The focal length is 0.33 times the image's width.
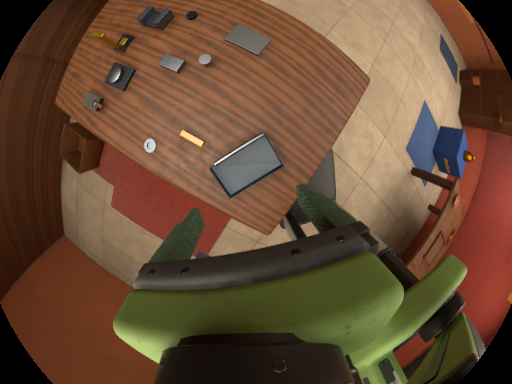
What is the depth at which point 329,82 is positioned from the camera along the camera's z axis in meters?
0.494

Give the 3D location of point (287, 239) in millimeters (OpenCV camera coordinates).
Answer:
(315, 475, 1620)

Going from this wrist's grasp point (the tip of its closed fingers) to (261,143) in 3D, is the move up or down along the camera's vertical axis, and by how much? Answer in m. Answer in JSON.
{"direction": "up", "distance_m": 0.180}

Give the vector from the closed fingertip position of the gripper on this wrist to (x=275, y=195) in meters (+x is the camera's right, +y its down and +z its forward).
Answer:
(0.081, -0.003, 0.440)

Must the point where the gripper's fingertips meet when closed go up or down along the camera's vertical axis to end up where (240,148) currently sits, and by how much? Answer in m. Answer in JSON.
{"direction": "up", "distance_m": 0.151}

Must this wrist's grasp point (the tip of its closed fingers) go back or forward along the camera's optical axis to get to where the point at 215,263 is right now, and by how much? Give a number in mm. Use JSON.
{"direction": "back", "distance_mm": 116}

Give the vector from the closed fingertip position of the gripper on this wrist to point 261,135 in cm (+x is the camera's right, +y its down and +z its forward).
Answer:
(2.5, -19.1, 31.6)

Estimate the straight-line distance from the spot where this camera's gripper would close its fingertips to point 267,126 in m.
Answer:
0.429

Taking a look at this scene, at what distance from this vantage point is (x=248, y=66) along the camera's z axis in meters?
0.461

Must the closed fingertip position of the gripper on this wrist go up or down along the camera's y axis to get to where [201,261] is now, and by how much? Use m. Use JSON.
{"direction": "down", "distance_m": 0.017}

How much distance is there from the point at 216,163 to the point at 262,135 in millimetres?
169

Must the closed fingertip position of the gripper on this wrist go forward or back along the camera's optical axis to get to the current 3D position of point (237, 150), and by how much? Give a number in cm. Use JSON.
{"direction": "forward", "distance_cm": 32.6}

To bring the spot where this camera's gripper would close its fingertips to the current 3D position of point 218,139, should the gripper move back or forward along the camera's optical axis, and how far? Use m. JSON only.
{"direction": "forward", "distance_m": 0.355}

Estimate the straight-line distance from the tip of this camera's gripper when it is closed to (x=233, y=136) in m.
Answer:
0.415

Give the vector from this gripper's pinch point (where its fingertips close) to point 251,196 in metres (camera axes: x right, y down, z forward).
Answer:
(-0.008, 0.000, 0.433)

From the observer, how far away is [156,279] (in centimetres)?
6.2

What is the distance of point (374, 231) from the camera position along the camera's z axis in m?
1.736

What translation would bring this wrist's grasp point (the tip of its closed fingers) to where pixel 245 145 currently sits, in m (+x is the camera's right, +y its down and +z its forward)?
(-0.024, -0.160, 0.323)
